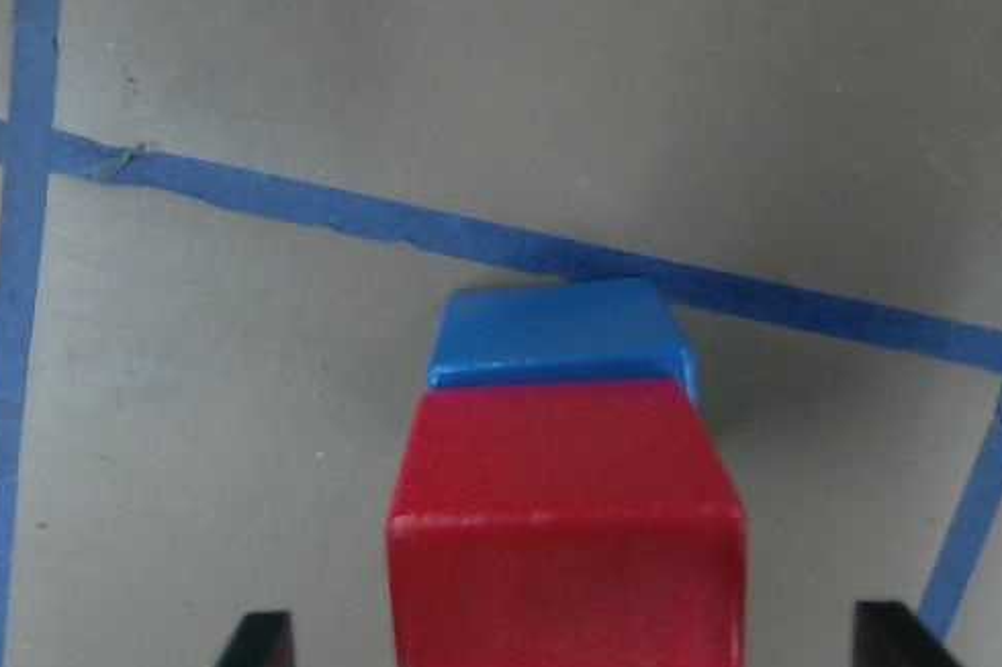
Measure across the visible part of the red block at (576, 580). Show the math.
Real size ≈ 4.9 cm
Edges: (391, 580), (743, 580)
Apparent size = 743 − 391 = 352 px
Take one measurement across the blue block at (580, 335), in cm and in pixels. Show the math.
Real size ≈ 5.1 cm
Edges: (440, 328), (687, 341)
Apparent size = √((687 − 440)² + (341 − 328)²) = 247 px
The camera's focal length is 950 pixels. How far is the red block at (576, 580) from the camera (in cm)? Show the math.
Depth = focal length × real size ÷ apparent size = 950 × 4.9 ÷ 352 = 13.2 cm
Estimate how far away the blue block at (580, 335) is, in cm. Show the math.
Depth = focal length × real size ÷ apparent size = 950 × 5.1 ÷ 247 = 19.6 cm
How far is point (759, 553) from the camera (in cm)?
24.0
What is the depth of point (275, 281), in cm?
22.2
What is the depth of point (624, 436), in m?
0.15
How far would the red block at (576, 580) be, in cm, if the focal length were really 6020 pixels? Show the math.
Depth = focal length × real size ÷ apparent size = 6020 × 4.9 ÷ 352 = 83.8 cm
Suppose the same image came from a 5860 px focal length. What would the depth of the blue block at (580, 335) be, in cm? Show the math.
Depth = focal length × real size ÷ apparent size = 5860 × 5.1 ÷ 247 = 121.0 cm
